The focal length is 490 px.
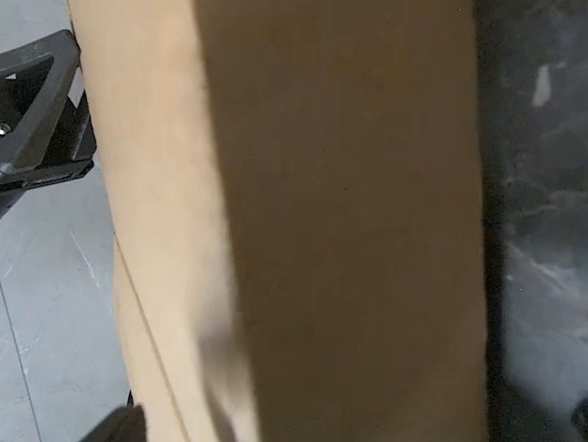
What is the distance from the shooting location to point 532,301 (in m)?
0.097

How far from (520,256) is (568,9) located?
0.046 m

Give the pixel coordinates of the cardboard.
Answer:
(291, 95)

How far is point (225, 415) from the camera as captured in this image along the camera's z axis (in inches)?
3.70

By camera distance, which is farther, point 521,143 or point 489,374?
point 489,374

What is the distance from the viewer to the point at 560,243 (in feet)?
0.282

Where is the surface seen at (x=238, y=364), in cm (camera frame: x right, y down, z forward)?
(-0.8, 2.1, 8.3)

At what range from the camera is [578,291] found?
0.085 metres

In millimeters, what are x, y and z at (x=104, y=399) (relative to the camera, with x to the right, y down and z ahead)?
(-273, 240, 802)

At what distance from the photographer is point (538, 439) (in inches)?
4.17

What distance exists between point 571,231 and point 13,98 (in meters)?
0.338

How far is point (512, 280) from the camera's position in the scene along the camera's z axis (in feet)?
0.329

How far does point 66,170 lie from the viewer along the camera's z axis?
13.88 inches

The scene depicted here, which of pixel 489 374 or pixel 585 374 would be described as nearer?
pixel 585 374

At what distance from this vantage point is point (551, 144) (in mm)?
82

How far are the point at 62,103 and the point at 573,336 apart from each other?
308mm
